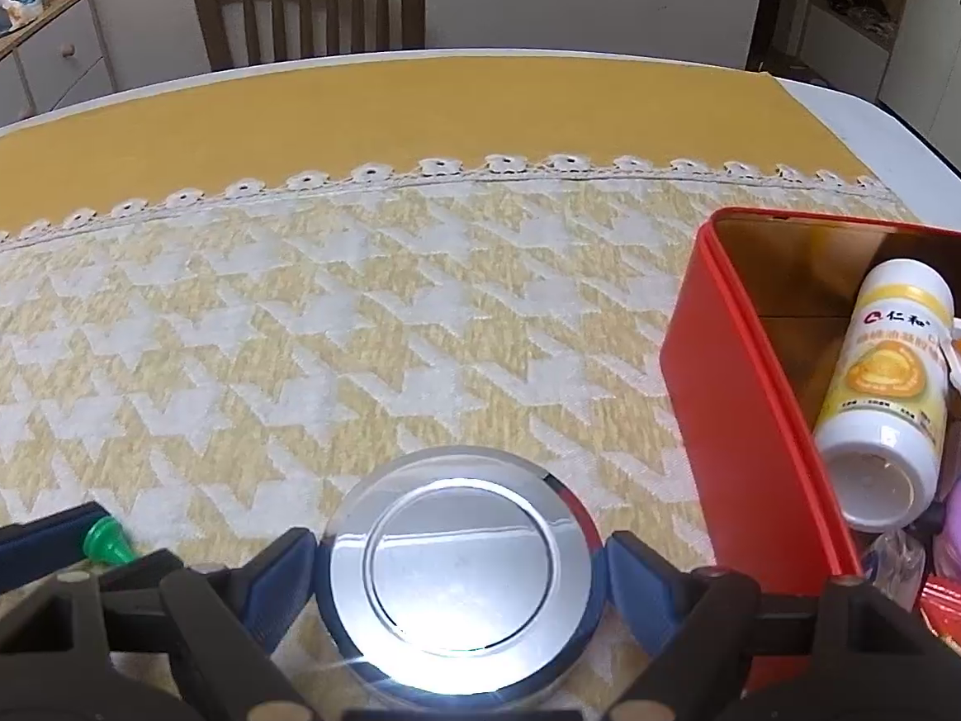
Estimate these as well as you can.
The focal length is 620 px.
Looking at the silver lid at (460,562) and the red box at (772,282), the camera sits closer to the silver lid.
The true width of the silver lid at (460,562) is 59mm.
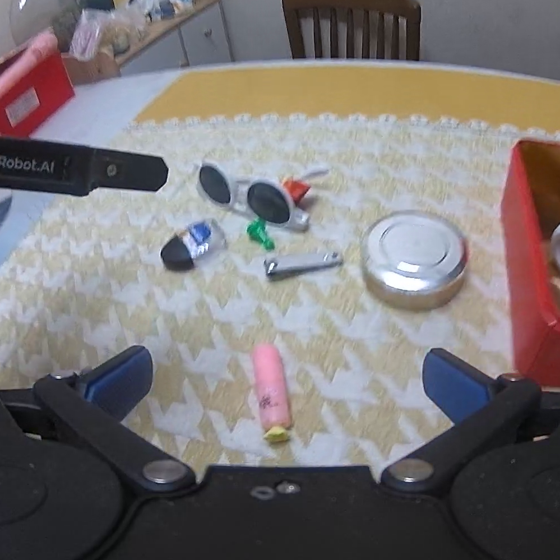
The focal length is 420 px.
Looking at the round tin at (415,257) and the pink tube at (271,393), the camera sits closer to the pink tube.
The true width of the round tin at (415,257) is 72mm.
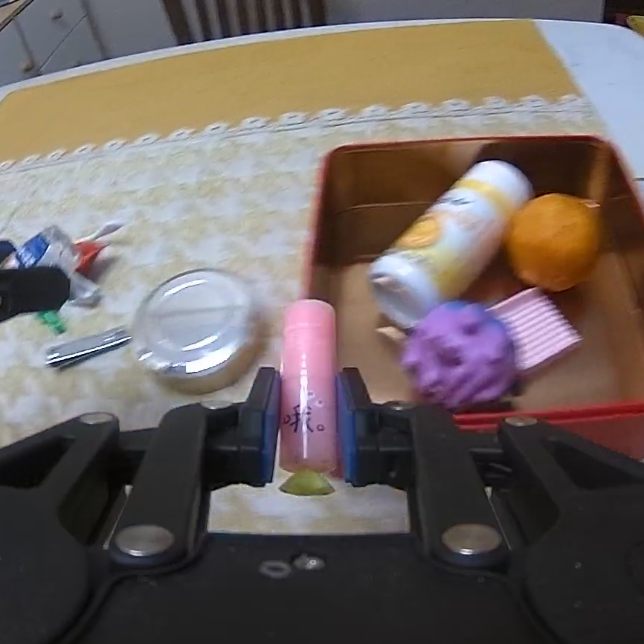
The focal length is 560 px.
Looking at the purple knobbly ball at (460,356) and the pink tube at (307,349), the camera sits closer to the pink tube.
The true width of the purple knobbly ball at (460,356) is 48mm.
